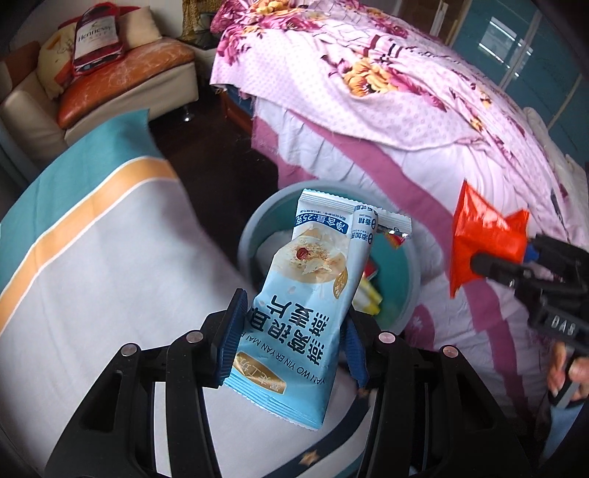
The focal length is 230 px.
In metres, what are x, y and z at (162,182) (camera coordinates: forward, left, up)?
(0.227, 0.145, 0.066)

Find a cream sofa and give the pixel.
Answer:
(128, 73)

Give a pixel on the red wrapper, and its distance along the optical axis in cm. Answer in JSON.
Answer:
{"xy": [482, 239], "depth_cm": 11.1}

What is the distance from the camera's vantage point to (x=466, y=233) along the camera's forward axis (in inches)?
4.61

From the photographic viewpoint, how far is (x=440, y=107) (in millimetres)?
228

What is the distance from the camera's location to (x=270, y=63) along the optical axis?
354mm

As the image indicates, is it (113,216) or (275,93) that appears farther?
(275,93)

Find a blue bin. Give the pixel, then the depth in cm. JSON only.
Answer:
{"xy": [250, 235], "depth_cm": 25.9}

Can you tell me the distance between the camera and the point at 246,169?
35.63 inches

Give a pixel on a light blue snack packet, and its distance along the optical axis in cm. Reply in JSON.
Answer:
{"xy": [313, 294], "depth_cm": 10.0}

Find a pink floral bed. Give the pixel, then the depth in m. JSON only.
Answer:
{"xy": [405, 110], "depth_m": 0.235}

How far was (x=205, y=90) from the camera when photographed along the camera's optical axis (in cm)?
102.5

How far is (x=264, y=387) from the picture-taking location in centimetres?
8.6

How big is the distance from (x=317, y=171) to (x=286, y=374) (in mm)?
448

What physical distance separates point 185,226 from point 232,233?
1.957ft

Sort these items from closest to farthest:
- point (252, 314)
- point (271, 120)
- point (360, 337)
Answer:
point (360, 337) < point (252, 314) < point (271, 120)

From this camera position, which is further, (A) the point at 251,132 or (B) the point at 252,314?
(A) the point at 251,132

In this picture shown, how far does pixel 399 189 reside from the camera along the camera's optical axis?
317 millimetres

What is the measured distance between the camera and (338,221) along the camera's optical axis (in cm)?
11.5

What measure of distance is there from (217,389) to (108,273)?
0.489 feet

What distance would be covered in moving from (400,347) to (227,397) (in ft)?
0.47

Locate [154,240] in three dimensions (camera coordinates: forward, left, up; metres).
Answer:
(0.186, 0.126, -0.002)
